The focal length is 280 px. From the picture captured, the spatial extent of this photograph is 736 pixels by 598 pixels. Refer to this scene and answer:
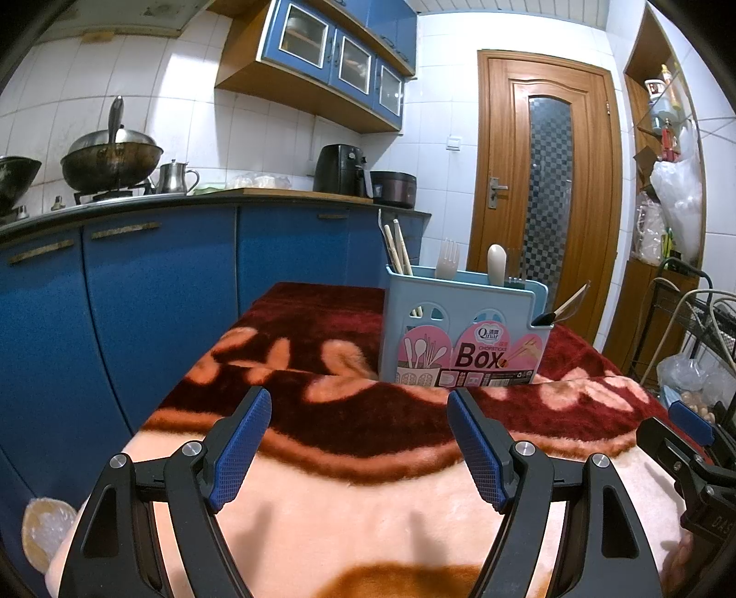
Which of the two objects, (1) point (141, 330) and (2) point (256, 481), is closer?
(2) point (256, 481)

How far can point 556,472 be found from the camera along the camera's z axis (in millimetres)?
60

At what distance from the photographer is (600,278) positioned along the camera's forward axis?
112.8 centimetres

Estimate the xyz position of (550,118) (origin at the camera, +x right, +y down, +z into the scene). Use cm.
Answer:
(105.0, -109.1, 103.0)

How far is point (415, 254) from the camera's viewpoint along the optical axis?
1.62 meters

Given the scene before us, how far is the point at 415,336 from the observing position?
25.8 cm

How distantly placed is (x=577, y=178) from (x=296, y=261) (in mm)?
1488

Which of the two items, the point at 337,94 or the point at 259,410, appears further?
the point at 337,94

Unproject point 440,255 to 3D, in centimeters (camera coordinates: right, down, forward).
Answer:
(8.4, -6.4, 28.9)

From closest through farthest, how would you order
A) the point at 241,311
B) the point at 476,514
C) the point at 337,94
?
the point at 476,514 → the point at 241,311 → the point at 337,94

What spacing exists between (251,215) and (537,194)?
142.2 centimetres

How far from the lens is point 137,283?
0.44m

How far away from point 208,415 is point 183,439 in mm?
33

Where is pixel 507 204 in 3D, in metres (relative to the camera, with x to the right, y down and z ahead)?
(0.804, -0.606, 1.335)

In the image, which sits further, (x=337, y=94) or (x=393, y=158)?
(x=393, y=158)

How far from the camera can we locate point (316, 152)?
1.39 meters

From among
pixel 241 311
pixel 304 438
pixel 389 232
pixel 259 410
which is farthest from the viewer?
pixel 241 311

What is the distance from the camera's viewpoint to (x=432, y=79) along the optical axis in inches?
50.66

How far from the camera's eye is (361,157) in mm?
1218

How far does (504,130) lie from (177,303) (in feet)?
5.62

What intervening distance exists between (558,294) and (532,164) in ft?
2.42

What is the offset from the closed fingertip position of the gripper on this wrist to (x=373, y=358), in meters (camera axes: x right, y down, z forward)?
(0.014, 0.016, 0.200)

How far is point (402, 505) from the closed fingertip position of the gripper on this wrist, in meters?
0.09

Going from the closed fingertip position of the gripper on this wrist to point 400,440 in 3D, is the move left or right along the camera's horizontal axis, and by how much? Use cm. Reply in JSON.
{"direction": "right", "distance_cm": 2.9}

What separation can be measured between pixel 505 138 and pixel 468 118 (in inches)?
9.76

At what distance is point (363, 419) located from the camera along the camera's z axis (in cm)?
21.6

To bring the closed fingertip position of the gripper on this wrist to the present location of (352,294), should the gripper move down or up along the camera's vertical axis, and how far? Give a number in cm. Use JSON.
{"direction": "up", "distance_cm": 7.3}
